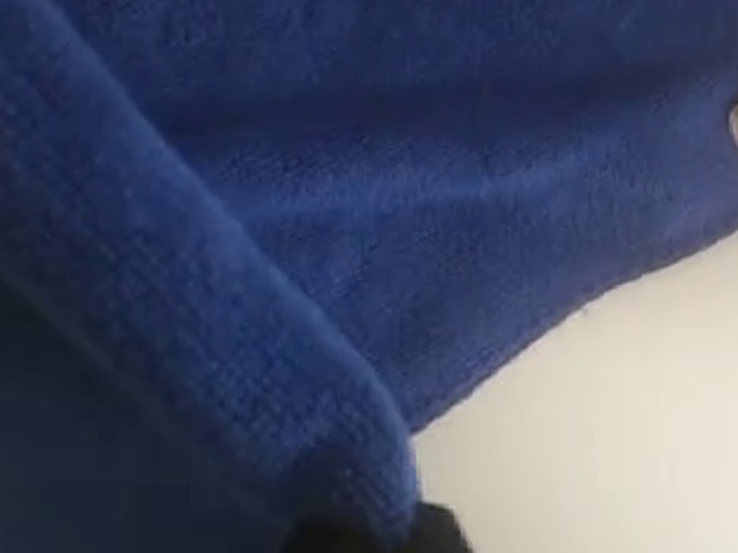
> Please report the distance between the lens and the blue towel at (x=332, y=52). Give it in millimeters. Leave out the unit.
203
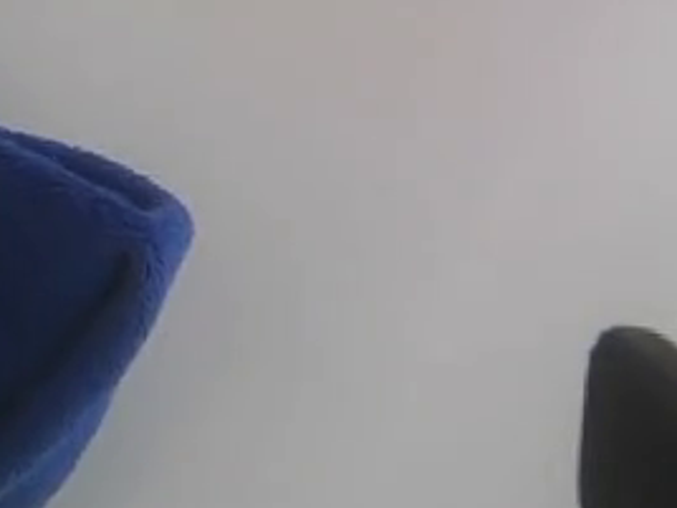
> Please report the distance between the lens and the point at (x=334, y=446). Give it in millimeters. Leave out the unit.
355
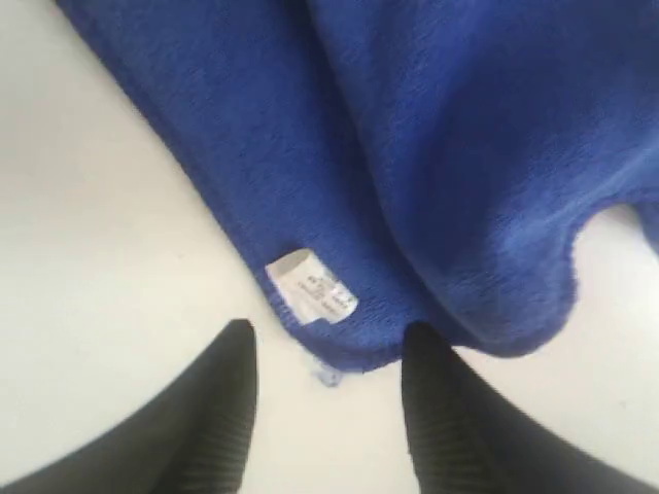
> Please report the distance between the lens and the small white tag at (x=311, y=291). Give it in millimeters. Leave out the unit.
164
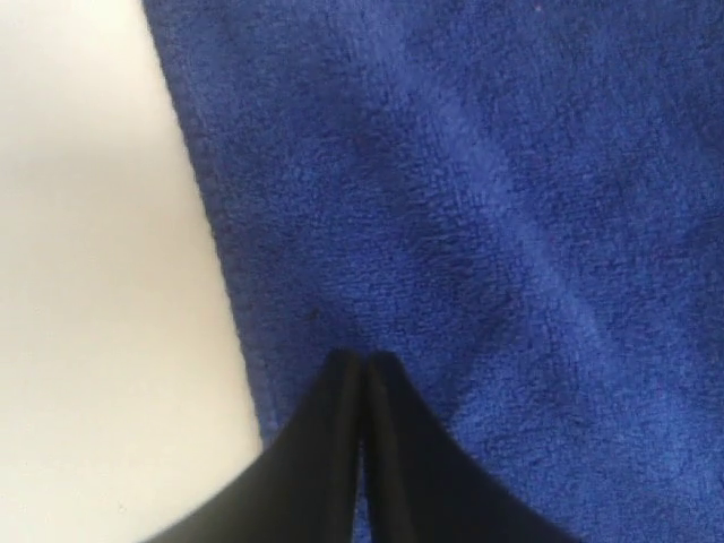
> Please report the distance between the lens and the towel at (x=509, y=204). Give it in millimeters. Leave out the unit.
122
